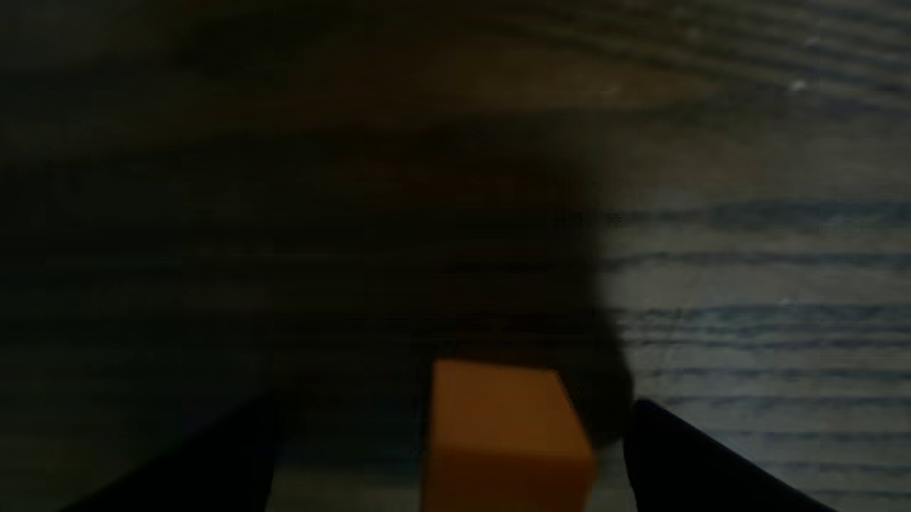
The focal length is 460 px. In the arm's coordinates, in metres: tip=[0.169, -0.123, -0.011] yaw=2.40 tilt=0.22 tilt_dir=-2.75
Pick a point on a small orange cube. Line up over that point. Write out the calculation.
Small orange cube: at (507, 441)
Where the gripper would land: (446, 420)
Error right in the picture ≈ 0.008 m
Error up in the picture ≈ 0.014 m (as if seen from straight overhead; perspective puts the point's pixel below the landing spot)
Picture right, in the arm's axes = (cos(yaw), sin(yaw)) = (cos(2.40), sin(2.40)) = (-0.737, 0.675)
Picture up, in the arm's axes = (-sin(yaw), cos(yaw)) = (-0.675, -0.737)
Move = error right × picture right + error up × picture up = 0.008 × (-0.737, 0.675) + 0.014 × (-0.675, -0.737) = (-0.015, -0.005) m
Target = tip + move = (0.169, -0.123) + (-0.015, -0.005) = (0.154, -0.128) m
Length of the move = √((-0.015)² + (-0.005)²) = 0.016 m
Lined up before the move (within 0.02 m)? 0.016 < 0.02, so yes
